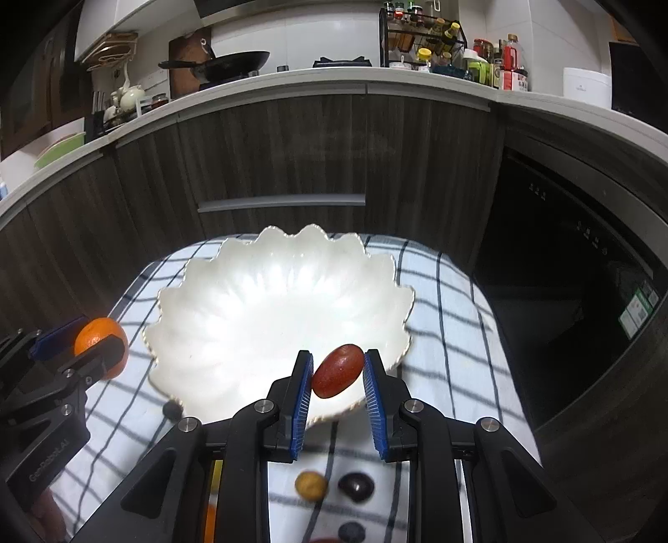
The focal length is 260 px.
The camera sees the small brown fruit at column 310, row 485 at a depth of 15.4 cm.
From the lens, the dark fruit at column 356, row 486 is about 15.2 cm away.
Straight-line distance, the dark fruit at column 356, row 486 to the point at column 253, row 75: 95.0 cm.
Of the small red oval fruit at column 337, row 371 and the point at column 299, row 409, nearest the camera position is the point at column 299, row 409.
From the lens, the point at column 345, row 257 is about 32.9 cm away.
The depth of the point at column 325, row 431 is 20.8 cm.
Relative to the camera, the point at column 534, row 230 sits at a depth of 46.2 cm.
